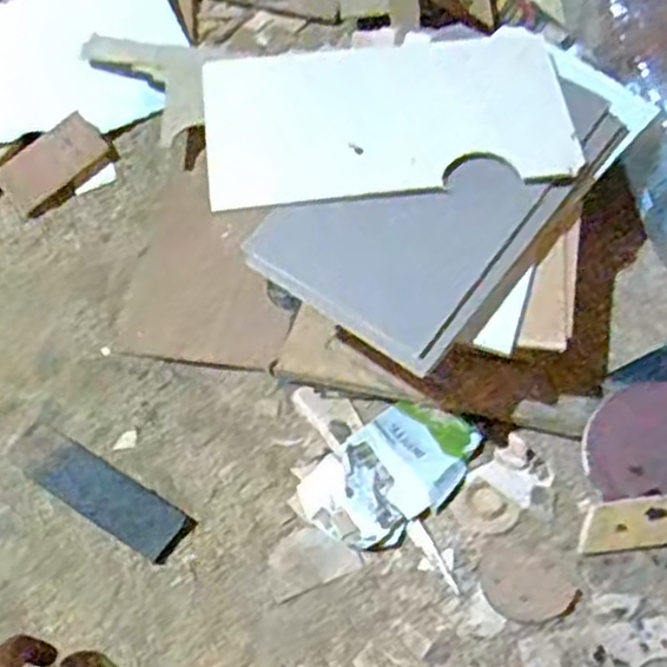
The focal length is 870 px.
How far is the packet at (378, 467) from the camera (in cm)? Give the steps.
Edge pixels: (326, 534), (457, 417)
Actual size ≈ 12.8 cm
Apparent size = √((457 - 326)² + (534 - 417)²) = 176 px
Depth = focal length × actual size / apparent size = 870 × 12.8 / 176 = 63.3 cm
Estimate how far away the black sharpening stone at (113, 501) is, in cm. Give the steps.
Edge pixels: (18, 437), (177, 543)
Actual size ≈ 14.0 cm
Apparent size = √((177 - 18)² + (543 - 437)²) = 191 px
Depth = focal length × actual size / apparent size = 870 × 14.0 / 191 = 63.8 cm
